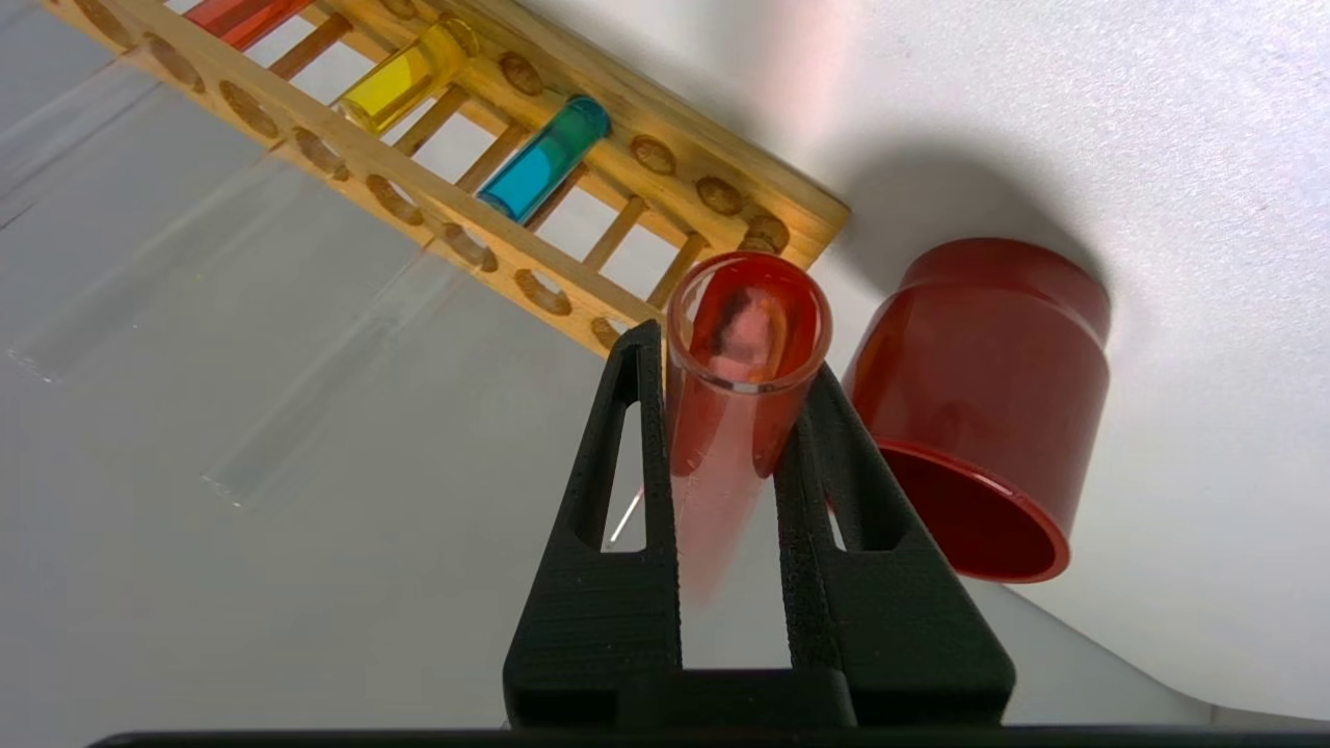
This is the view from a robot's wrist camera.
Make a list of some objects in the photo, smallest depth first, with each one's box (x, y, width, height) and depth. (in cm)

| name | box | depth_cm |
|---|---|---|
| red cup | [845, 239, 265, 344] | 18.8 |
| test tube with blue liquid | [477, 96, 133, 128] | 23.4 |
| test tube with yellow liquid | [335, 18, 143, 117] | 23.8 |
| wooden test tube rack | [46, 0, 803, 355] | 26.0 |

